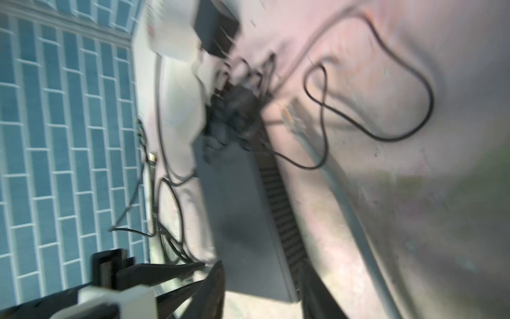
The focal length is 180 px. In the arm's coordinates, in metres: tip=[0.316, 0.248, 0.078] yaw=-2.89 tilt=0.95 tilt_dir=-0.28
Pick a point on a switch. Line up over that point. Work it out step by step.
Switch: at (239, 221)
Spot straight below the gripper: (314, 240)
Gap right in the picture ≈ -0.054 m
Gap up in the picture ≈ 0.006 m
Picture right, in the arm's axes = (cos(yaw), sin(yaw)) = (cos(-2.89), sin(-2.89)) = (-0.969, -0.249)
Picture up, in the arm's axes = (-sin(yaw), cos(yaw)) = (0.249, -0.969)
Move = gap right * picture right + gap up * picture up = -0.054 * (-0.969, -0.249) + 0.006 * (0.249, -0.969) = (0.054, 0.008) m
Target = tip + move = (0.316, 0.248) + (0.054, 0.008) = (0.370, 0.256) m
Length of the move = sqrt(0.054^2 + 0.008^2) = 0.055 m
Lined up before the move (within 0.02 m)? 0.055 >= 0.02, so no
